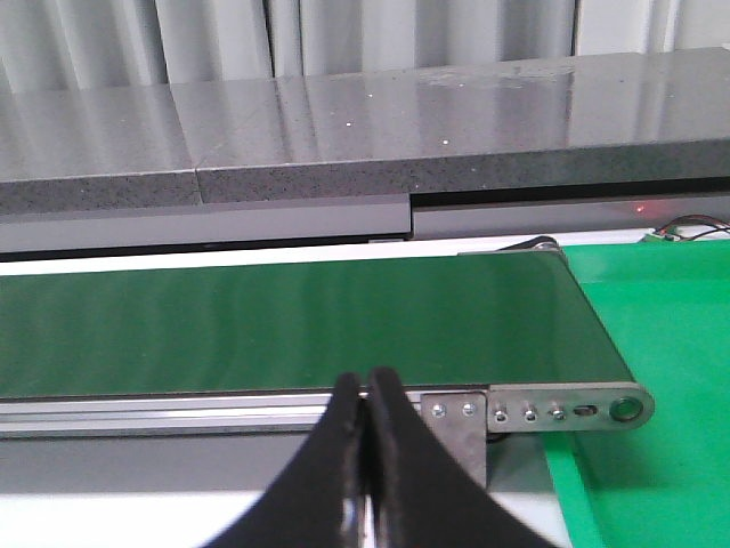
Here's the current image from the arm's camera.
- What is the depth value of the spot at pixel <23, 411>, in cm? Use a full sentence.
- From where the picture was taken, the spot at pixel <23, 411> is about 30.7 centimetres away.
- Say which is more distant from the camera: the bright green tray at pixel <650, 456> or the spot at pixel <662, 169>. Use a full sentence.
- Comparing the bright green tray at pixel <650, 456> with the spot at pixel <662, 169>, the object at greater depth is the spot at pixel <662, 169>.
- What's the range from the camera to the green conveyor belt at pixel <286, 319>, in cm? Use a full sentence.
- Seen from the camera, the green conveyor belt at pixel <286, 319> lies at a depth of 36.0 centimetres.
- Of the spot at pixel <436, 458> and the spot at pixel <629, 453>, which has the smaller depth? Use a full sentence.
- Between the spot at pixel <436, 458> and the spot at pixel <629, 453>, the one that comes first in depth is the spot at pixel <436, 458>.
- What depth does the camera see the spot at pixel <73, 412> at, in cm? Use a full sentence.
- From where the picture was taken, the spot at pixel <73, 412> is about 30.6 centimetres away.
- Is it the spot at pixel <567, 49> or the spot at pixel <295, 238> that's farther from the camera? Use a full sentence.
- As for the spot at pixel <567, 49> and the spot at pixel <295, 238>, the farther away is the spot at pixel <567, 49>.
